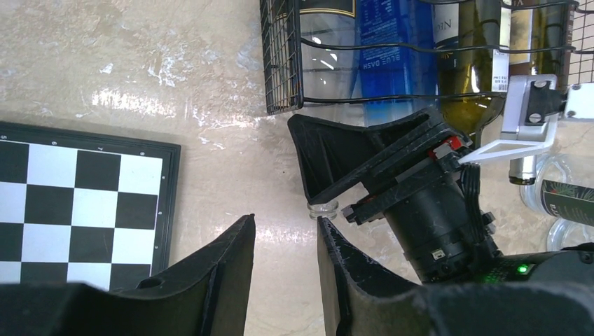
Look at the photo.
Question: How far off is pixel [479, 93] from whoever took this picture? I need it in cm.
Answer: 31.5 cm.

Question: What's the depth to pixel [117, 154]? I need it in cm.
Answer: 27.8 cm.

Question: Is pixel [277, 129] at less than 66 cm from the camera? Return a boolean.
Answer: True

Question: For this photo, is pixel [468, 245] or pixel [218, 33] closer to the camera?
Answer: Pixel [468, 245].

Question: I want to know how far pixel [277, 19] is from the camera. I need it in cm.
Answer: 24.7 cm.

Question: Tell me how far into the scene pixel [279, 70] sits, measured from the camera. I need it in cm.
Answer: 25.2 cm.

